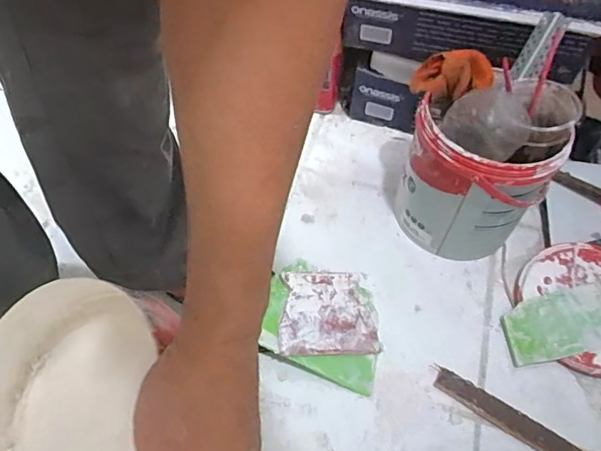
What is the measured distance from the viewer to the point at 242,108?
0.23m

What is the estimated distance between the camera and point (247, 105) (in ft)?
0.74

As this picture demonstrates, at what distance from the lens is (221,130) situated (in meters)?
0.23

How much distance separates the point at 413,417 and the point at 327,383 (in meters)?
0.10

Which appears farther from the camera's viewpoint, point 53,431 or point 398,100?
point 398,100

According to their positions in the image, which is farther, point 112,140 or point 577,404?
point 577,404

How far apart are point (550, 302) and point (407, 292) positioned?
0.18 m

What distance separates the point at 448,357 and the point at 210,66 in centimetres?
50.2

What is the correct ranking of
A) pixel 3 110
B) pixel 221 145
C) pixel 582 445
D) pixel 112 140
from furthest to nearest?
pixel 3 110, pixel 582 445, pixel 112 140, pixel 221 145

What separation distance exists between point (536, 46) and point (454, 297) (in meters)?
0.33

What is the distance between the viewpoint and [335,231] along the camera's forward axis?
0.72 metres

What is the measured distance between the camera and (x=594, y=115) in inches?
31.57

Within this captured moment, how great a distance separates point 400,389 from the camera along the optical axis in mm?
586

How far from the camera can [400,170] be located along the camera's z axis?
2.540 feet

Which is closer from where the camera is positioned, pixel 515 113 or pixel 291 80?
pixel 291 80

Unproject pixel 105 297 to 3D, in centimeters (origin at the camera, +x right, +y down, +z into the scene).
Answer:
(-15.1, 5.6, 39.0)

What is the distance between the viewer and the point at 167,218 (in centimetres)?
56.8

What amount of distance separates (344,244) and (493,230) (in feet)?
0.65

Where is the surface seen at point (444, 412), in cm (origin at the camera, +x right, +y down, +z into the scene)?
(16.5, 21.4, 57.7)

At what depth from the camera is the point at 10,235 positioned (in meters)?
0.50

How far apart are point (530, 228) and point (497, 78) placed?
250 millimetres

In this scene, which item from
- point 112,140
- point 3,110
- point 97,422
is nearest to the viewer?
point 97,422

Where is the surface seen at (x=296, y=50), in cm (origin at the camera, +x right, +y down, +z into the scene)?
(-0.2, -7.6, 21.8)
